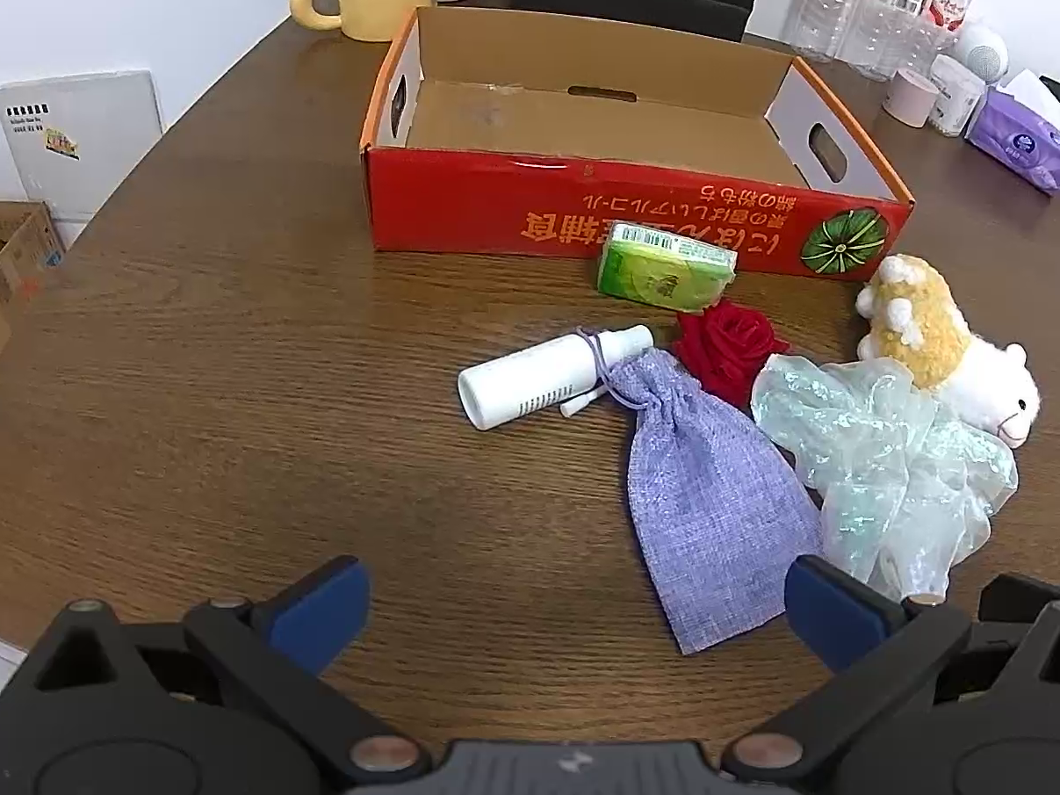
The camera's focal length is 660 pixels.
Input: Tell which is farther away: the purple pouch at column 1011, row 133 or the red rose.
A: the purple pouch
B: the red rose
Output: A: the purple pouch
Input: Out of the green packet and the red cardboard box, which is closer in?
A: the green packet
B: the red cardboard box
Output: A: the green packet
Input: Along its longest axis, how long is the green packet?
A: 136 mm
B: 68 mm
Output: B: 68 mm
